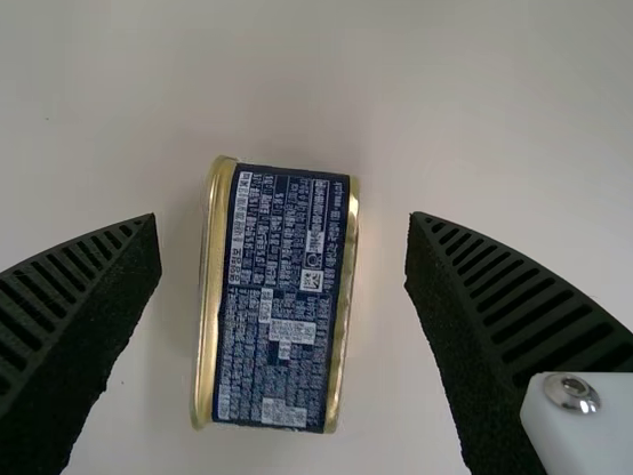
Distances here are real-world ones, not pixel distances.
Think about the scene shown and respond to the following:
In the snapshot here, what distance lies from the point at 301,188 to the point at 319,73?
0.069 m

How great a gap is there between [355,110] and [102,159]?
115 mm

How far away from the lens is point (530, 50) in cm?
18.4

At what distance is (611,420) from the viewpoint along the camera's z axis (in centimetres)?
6.4

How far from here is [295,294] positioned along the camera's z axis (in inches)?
5.85

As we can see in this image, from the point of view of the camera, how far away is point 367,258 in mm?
197

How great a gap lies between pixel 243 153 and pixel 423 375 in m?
0.126

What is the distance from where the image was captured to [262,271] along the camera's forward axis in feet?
0.485

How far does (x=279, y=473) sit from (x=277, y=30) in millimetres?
200

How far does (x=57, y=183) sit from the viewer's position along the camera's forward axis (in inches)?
7.83

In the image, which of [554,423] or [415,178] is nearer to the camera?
[554,423]

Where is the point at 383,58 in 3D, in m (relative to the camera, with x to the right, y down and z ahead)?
(0.028, -0.076, 0.187)

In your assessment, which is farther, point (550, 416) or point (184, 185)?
point (184, 185)

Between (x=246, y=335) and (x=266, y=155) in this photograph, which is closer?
(x=246, y=335)

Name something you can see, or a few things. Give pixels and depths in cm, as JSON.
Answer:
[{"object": "can", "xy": [287, 297], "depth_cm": 14.9}]

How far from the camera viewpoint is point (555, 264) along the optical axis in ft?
0.639

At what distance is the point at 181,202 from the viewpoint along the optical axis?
197 millimetres

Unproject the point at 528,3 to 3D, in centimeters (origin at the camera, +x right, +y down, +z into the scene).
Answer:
(8.8, -9.7, 18.2)
